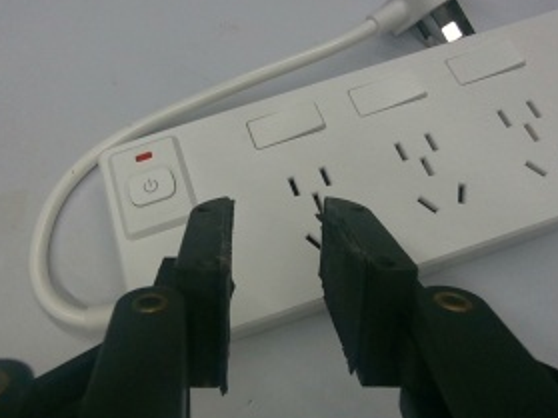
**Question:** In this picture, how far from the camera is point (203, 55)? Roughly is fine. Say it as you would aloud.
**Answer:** Twenty-two centimetres.

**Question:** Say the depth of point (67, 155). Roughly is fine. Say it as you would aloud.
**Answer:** Twenty centimetres.

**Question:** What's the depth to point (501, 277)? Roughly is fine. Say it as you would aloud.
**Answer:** Eighteen centimetres.

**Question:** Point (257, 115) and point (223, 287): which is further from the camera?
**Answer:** Point (257, 115).

